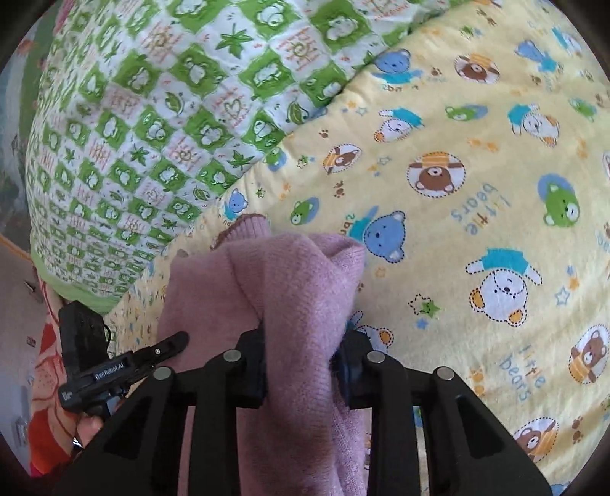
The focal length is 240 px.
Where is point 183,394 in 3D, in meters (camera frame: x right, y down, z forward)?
(-0.041, 0.049, 0.063)

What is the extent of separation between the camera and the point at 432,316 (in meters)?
0.089

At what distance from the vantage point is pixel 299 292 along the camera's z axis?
0.089 meters

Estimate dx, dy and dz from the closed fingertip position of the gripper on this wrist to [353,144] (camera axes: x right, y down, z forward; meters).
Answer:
(0.034, -0.113, 0.022)

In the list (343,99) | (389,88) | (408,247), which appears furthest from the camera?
(343,99)

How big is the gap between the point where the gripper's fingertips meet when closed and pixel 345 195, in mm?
77

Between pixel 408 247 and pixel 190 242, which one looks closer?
pixel 408 247

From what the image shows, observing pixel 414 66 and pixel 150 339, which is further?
pixel 150 339

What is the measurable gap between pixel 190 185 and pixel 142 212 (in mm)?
95

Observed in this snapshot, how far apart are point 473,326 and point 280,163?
0.611 feet

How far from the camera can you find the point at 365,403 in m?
0.067

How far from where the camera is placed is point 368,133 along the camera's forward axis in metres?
0.144

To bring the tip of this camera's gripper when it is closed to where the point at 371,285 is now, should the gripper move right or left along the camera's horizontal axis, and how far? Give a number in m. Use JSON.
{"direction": "right", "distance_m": 0.032}

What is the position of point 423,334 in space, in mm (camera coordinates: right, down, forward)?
(53, 36, 90)

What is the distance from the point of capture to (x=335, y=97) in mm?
158

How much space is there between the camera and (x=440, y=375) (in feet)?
0.211

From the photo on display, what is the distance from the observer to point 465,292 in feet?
0.268

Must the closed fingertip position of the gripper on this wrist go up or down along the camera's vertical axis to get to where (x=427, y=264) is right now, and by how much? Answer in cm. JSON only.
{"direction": "up", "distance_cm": 3.1}

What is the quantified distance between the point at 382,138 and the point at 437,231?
77mm

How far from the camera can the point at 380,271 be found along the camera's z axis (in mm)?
111

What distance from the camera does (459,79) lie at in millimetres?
98

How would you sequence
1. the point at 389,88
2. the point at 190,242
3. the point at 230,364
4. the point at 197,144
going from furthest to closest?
the point at 190,242 → the point at 197,144 → the point at 389,88 → the point at 230,364

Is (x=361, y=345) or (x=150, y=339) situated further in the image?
(x=150, y=339)

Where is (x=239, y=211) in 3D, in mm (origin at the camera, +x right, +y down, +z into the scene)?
(-63, -40, 224)

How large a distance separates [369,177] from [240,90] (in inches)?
4.97

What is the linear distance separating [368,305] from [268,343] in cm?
5.2

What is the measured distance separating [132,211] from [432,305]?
1.126 ft
